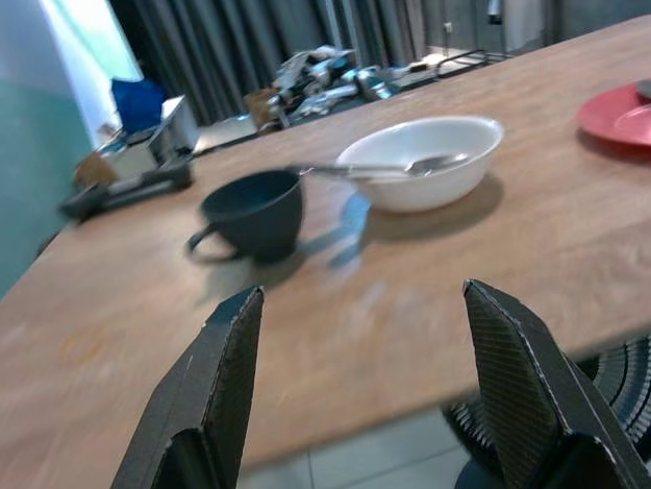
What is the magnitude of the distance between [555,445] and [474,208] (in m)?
0.31

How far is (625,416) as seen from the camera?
54.5 centimetres

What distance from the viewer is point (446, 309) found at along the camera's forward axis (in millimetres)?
267

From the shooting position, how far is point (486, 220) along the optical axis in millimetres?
336

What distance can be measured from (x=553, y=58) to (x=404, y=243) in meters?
0.60

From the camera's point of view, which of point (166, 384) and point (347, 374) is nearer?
point (166, 384)

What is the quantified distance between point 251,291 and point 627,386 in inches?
24.46

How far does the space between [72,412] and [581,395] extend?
1.036 ft

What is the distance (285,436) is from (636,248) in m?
0.24

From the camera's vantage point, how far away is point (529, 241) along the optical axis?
30.0 cm

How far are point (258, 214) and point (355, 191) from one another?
125 millimetres

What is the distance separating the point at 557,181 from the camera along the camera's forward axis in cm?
35.5

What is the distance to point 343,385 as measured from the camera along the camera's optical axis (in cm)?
23.9

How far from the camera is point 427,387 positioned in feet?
0.73

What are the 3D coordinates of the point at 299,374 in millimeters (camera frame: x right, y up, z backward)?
(-15, -77, -254)

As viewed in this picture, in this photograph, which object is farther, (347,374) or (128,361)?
(128,361)

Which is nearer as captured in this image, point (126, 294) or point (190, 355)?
point (190, 355)

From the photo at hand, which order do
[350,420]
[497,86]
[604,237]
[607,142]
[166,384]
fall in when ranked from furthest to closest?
1. [497,86]
2. [607,142]
3. [604,237]
4. [350,420]
5. [166,384]

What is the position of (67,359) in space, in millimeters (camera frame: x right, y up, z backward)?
(-209, -93, -345)

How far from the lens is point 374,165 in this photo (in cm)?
45.6

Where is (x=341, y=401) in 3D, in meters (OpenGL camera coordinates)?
(0.008, -0.085, -0.229)

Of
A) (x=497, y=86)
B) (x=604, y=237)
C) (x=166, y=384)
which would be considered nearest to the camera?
(x=166, y=384)

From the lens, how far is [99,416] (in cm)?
27.4
